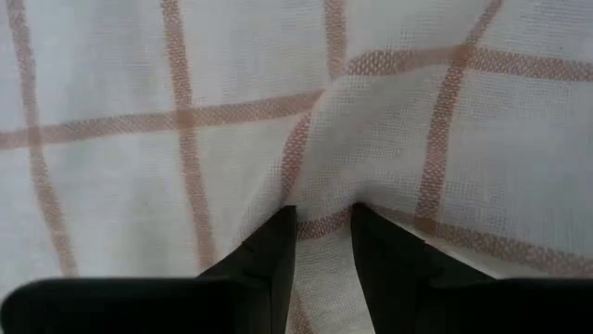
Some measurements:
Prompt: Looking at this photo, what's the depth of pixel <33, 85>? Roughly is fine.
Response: ~0.11 m.

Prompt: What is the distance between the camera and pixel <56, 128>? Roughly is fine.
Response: ~0.11 m.

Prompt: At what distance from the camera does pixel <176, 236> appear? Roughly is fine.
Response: ~0.11 m.

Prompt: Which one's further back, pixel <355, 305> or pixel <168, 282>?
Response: Pixel <355, 305>.

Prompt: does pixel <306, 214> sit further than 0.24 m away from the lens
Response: No.

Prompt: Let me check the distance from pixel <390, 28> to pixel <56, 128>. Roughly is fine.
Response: ~0.12 m.

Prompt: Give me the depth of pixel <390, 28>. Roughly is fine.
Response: ~0.09 m.

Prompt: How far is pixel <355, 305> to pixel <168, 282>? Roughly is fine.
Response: ~0.09 m.

